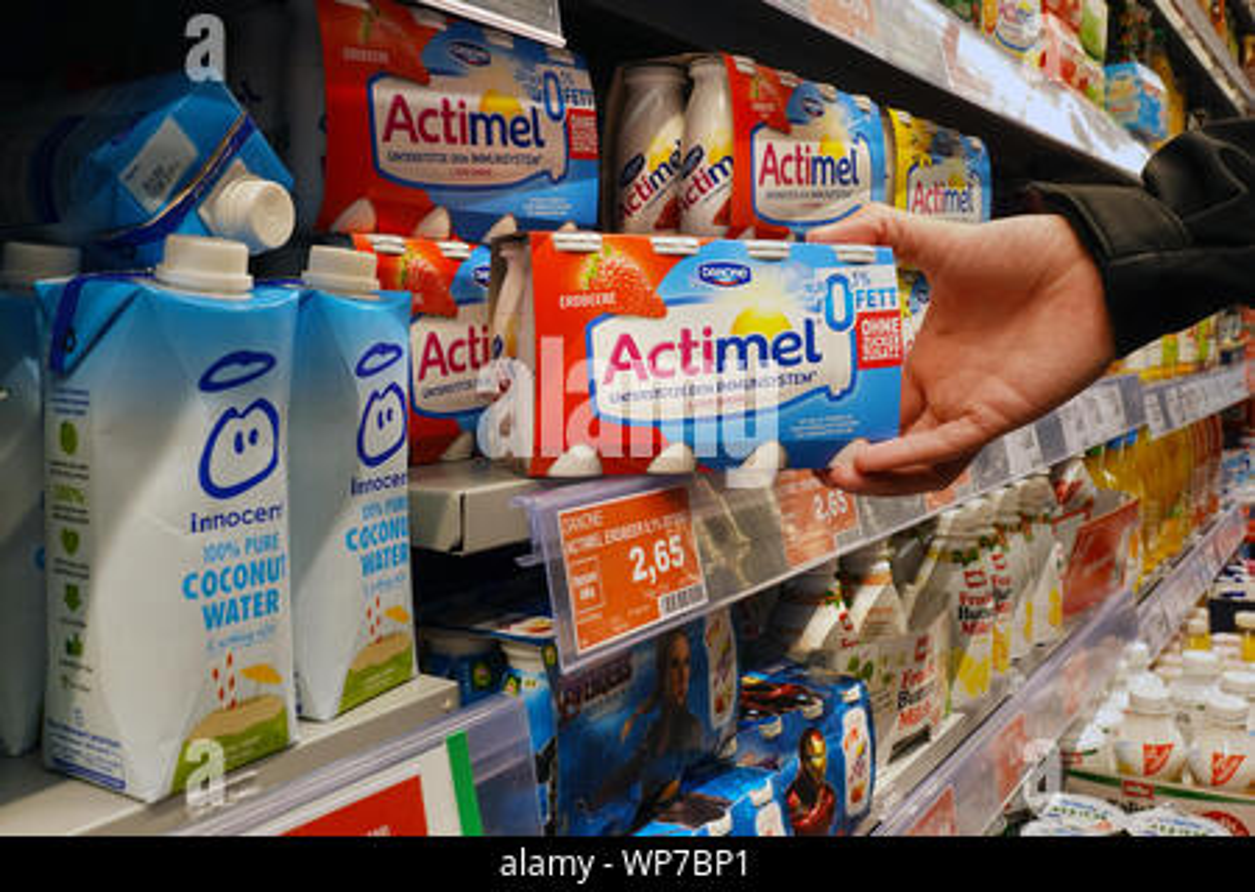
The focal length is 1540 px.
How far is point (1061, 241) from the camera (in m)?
0.836
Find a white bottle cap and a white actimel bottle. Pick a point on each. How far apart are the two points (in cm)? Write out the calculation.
White bottle cap: at (204, 266), depth ≈ 54.0 cm
White actimel bottle: at (706, 151), depth ≈ 80.6 cm
Offset across the image ≈ 21.1 cm
Depth offset = 80.6 − 54.0 = 26.6 cm
Total distance = √(offset across the image² + depth offset²) = √(21.1² + 26.6²) = 34.0 cm
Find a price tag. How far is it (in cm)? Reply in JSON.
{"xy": [628, 564], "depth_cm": 67.9}
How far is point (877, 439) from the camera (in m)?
0.781
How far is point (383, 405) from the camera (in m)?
0.615
